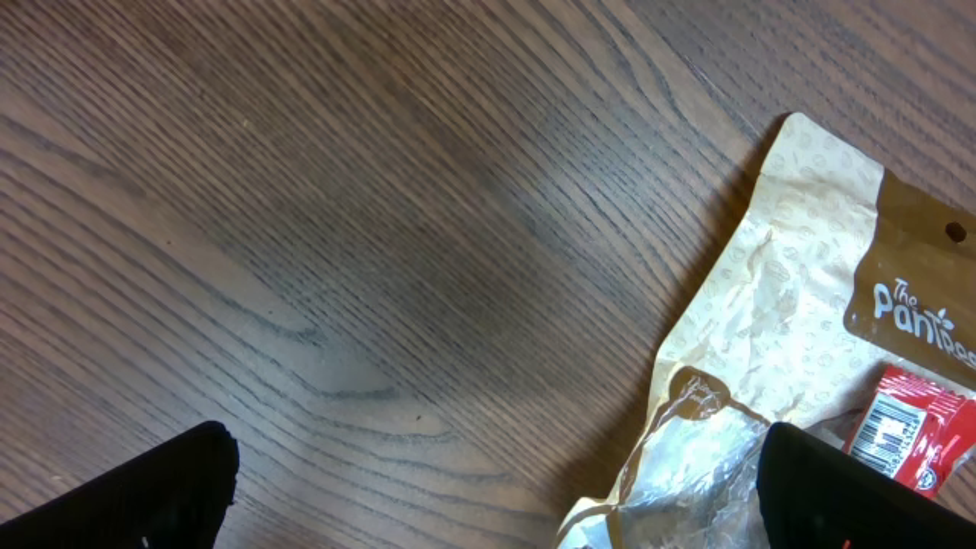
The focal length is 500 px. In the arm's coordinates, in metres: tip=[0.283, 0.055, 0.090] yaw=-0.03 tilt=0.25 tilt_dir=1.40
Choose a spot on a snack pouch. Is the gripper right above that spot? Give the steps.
Snack pouch: pixel (834, 298)
Spot straight below the gripper: (477, 309)
Error right in the image: about 0.122 m
Error up in the image: about 0.012 m
Image right, in the arm's axes = (cos(yaw), sin(yaw)) = (cos(-0.03), sin(-0.03)) = (1.000, -0.030)
Image up, in the arm's axes = (-sin(yaw), cos(yaw)) = (0.030, 1.000)
Move = error right * image right + error up * image up = 0.122 * (1.000, -0.030) + 0.012 * (0.030, 1.000) = (0.122, 0.008) m
Target = tip + move = (0.283, 0.055) + (0.122, 0.008) = (0.405, 0.063) m
Distance to move = sqrt(0.122^2 + 0.008^2) = 0.122 m
Lined up (within 0.02 m)? 0.122 >= 0.02, so no
